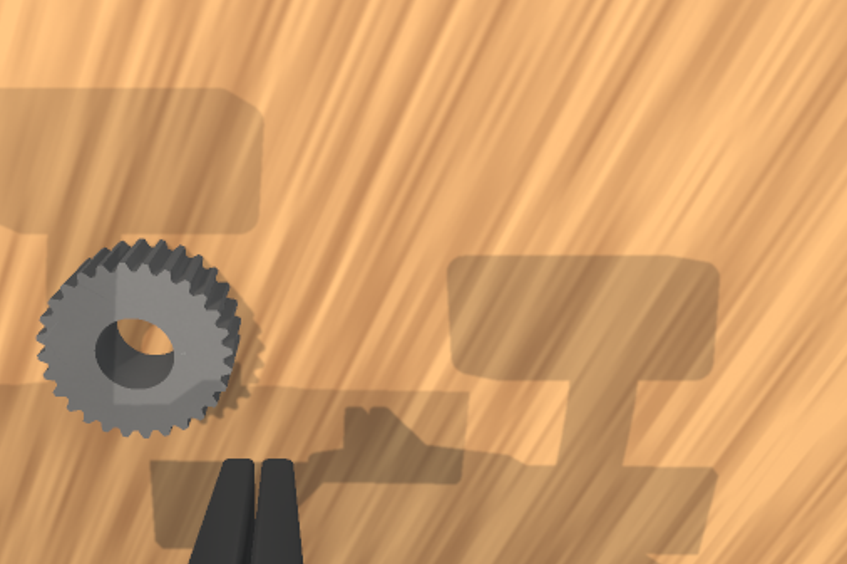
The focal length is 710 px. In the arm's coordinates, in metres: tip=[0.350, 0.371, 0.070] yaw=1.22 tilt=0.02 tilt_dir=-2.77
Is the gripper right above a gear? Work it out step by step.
Gear: pixel (124, 370)
Where the gripper would land: (281, 331)
Offset right in the picture ≈ -0.034 m
Offset up in the picture ≈ -0.006 m
Picture right, in the arm's axes = (cos(yaw), sin(yaw)) = (cos(1.22), sin(1.22)) = (0.344, 0.939)
Picture up, in the arm's axes = (-sin(yaw), cos(yaw)) = (-0.939, 0.344)
Move = offset right × picture right + offset up × picture up = -0.034 × (0.344, 0.939) + (-0.006) × (-0.939, 0.344) = (-0.006, -0.034) m
New position = tip + move = (0.350, 0.371) + (-0.006, -0.034) = (0.344, 0.337) m
Distance to move = √((-0.006)² + (-0.034)²) = 0.035 m
Lined up (within 0.02 m)? 0.035 ≥ 0.02, so no
